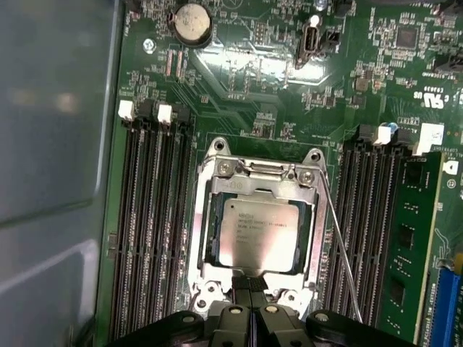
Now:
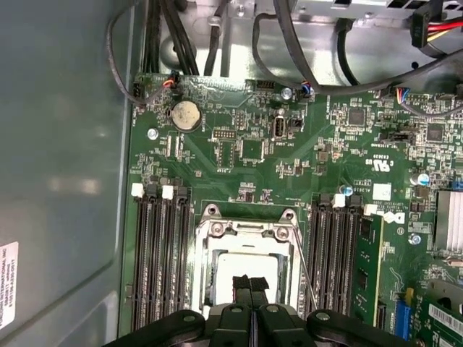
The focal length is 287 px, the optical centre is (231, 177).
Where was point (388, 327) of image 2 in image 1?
[428, 300]
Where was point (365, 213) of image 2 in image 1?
[415, 154]
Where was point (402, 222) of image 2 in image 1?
[454, 173]
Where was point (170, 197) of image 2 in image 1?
[168, 121]
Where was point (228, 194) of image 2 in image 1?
[241, 126]
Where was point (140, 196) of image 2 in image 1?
[130, 117]
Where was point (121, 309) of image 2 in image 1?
[102, 263]
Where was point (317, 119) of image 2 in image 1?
[357, 38]
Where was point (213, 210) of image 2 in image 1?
[221, 145]
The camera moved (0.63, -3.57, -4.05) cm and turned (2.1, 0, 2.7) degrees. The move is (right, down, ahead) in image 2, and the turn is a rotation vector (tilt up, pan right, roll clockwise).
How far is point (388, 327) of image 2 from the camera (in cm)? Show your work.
In image 1: (428, 300)
Lens distortion: small
Corrected for the turn = (428, 300) rotated by (-2.1, 0, -2.7) degrees = (437, 303)
Parallax in x = 437 - 388 = 49 px
Pixels from centre = 437 - 231 = 206 px
Depth = (focal length × move right - pixels from centre × move ahead) / parallax = (287 × 0.63 - 206 × (-4.05)) / 49 = (180.81 - (-834.3)) / 49 = 1015.11 / 49 = 20.7 cm
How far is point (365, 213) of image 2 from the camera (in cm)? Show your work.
In image 1: (415, 154)
Lens distortion: small
Corrected for the turn = (415, 154) rotated by (-2.1, 0, -2.7) degrees = (413, 156)
Parallax in y = 156 - 213 = -57 px
Pixels from centre = 156 - 177 = -21 px
Depth = (focal length × move down - pixels from centre × move ahead) / parallax = (287 × (-3.57) - (-21) × (-4.05)) / (-57) = (-1024.59 - 85.05) / (-57) = -1109.64 / (-57) = 19.5 cm
